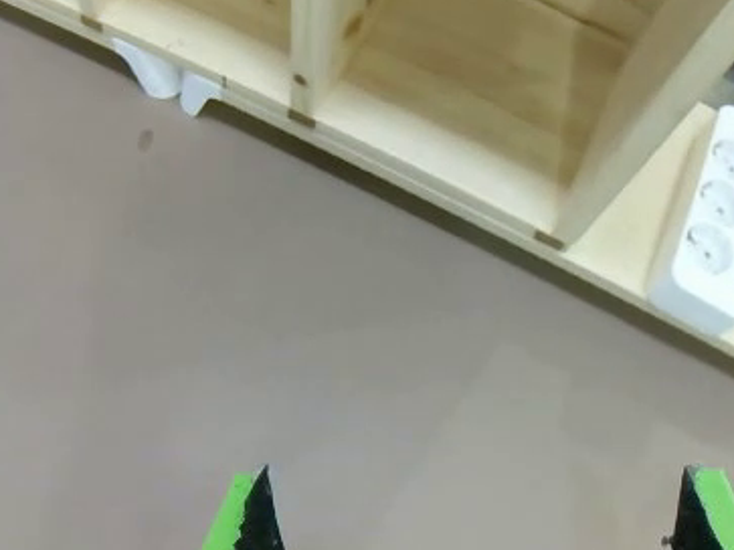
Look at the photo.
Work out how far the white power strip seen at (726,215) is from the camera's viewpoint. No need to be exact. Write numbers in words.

Four hundred seventy-three millimetres.

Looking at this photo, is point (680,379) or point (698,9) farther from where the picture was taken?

Point (680,379).

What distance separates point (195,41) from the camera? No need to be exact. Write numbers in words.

Five hundred eight millimetres.

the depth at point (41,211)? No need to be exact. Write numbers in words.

Five hundred twenty-four millimetres.

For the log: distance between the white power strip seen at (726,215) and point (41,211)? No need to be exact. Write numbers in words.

Five hundred six millimetres.

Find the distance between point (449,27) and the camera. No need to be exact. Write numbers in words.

Five hundred thirty-one millimetres.

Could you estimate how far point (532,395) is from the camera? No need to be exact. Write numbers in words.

Five hundred eight millimetres.

